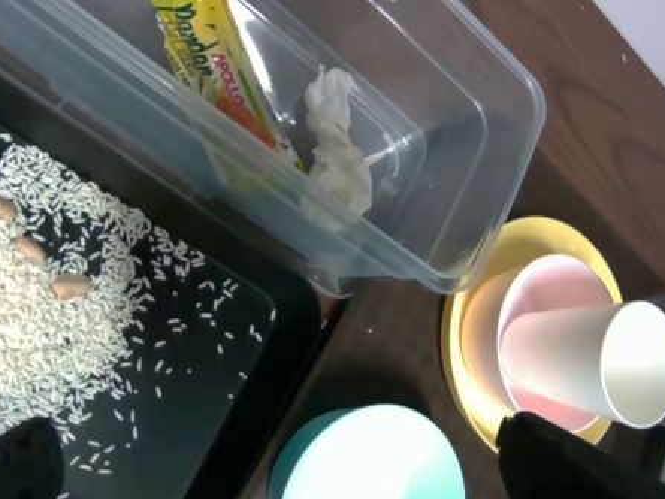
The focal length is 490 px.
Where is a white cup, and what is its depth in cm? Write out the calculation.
Pixel: (591, 356)
Edges: (575, 407), (608, 307)
Apparent span = √((608 − 575)² + (407 − 307)²) = 105 px
Actual span ≈ 6.7 cm
Distance = focal length × actual span ÷ apparent span = 490 × 6.7 ÷ 105 = 31.3 cm
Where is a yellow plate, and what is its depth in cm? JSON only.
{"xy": [534, 236], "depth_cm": 36.9}
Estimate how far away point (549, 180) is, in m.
0.39
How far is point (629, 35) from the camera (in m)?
0.46
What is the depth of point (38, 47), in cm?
21.8
